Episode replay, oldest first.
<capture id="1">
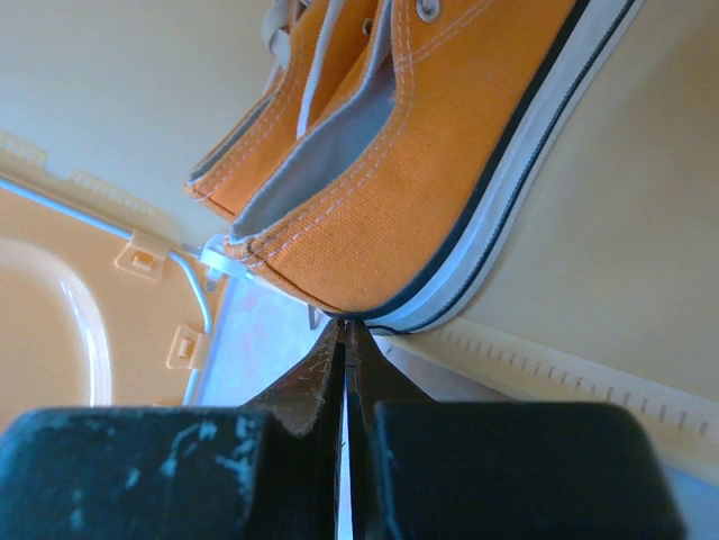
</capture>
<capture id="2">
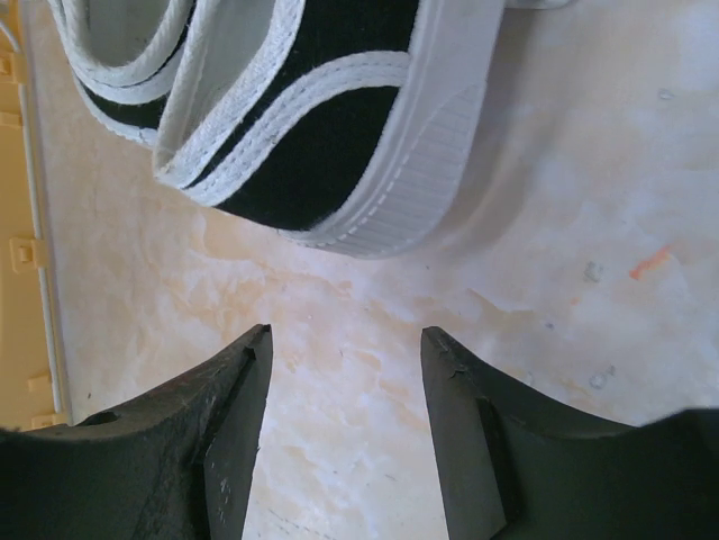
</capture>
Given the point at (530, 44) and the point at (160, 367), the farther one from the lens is the point at (160, 367).
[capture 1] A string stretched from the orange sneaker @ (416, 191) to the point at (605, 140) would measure 63 millimetres.
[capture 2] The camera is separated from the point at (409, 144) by 126 millimetres.
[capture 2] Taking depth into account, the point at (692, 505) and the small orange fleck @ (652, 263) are 134 millimetres apart.
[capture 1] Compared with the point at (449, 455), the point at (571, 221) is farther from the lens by 102 millimetres.
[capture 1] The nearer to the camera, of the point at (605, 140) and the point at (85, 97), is the point at (605, 140).
